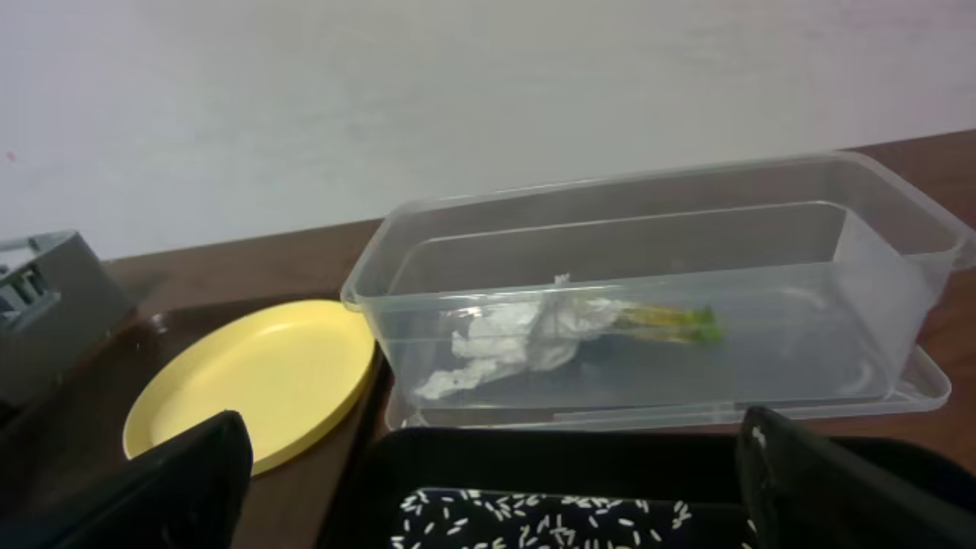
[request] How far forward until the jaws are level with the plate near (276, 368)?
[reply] Still 261 millimetres.
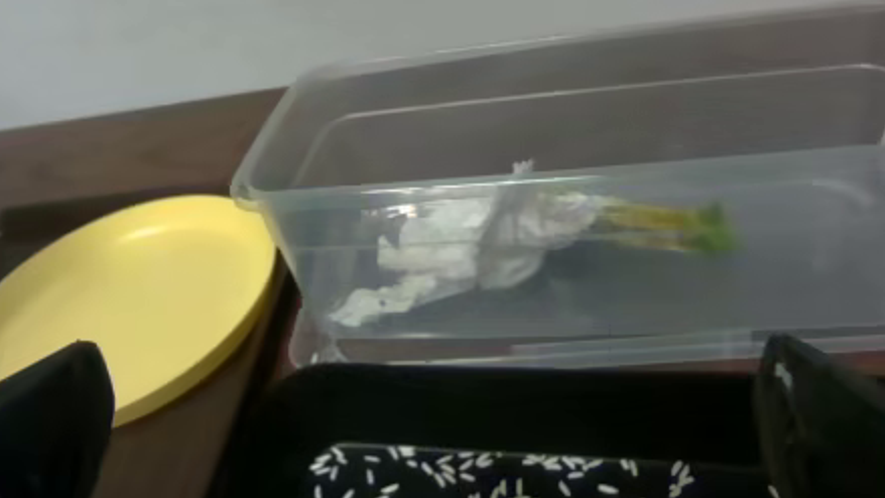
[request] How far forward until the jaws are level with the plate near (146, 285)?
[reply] Still 261 millimetres.
